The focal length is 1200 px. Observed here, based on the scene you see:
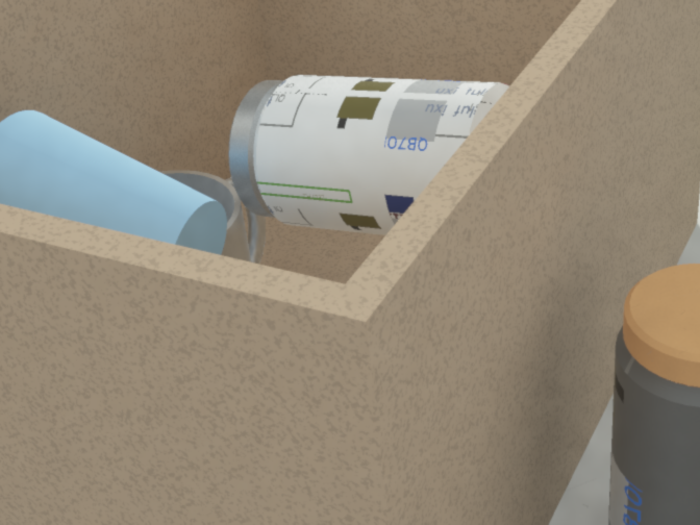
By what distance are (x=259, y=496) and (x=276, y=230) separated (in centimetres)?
38.2

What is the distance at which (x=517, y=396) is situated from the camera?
455 mm

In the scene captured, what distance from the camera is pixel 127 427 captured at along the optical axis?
1.311 ft

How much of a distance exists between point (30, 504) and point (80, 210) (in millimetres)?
130

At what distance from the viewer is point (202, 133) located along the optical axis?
744mm

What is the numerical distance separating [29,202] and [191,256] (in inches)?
7.97

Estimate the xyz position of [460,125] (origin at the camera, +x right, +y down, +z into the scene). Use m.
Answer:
(0.049, -0.061, 0.531)

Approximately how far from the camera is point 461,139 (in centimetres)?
52.8

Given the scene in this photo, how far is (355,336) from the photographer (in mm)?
322

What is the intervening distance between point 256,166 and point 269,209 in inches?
1.27

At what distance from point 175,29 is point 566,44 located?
1.049 ft

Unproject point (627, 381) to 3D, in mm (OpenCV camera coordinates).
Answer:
(101, 43, 434)

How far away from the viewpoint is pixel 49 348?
1.296 feet

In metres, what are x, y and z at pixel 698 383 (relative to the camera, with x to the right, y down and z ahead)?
(0.121, 0.042, 0.413)

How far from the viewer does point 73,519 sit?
1.484 ft

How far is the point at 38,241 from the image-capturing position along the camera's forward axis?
14.38 inches

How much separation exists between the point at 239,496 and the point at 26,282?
0.318 feet

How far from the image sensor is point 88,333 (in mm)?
380
